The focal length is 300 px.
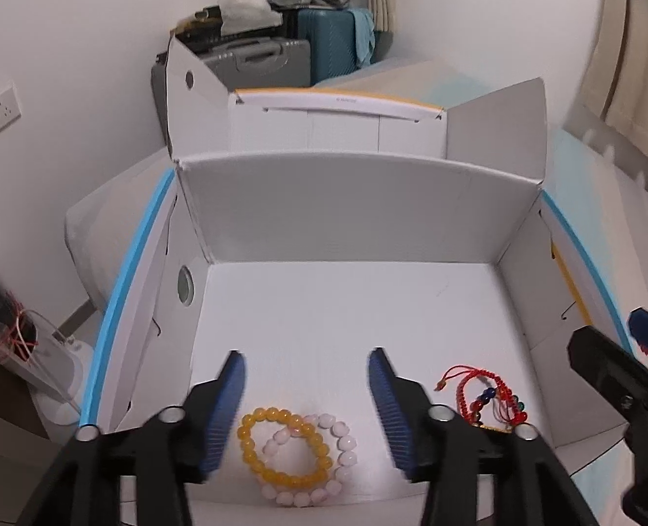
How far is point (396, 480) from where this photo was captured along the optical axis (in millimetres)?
177

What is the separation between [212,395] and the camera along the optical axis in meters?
0.08

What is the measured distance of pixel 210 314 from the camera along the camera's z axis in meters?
0.26

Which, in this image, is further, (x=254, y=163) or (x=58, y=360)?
(x=58, y=360)

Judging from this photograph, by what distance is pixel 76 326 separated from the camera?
2.575ft

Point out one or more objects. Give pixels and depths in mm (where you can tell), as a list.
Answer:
- yellow bead bracelet (285,447)
- open white cardboard box (357,220): 271 mm
- pale pink bead bracelet (348,458)

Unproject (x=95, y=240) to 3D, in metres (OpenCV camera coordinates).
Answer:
(-0.321, -0.040, 0.337)

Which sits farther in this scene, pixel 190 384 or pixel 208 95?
pixel 208 95

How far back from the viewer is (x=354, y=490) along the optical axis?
172 millimetres

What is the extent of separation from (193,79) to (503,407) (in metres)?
0.43

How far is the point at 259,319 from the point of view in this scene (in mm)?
261

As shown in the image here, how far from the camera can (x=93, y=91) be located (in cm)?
53.8

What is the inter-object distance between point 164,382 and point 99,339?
7.6 cm

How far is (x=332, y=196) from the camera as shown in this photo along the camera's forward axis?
0.25 m

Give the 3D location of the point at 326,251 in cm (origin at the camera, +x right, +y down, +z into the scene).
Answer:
(0.3, -1.2, 29.7)

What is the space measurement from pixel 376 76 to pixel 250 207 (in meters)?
0.80

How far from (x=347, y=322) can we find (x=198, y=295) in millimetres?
139

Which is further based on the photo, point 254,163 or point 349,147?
point 349,147
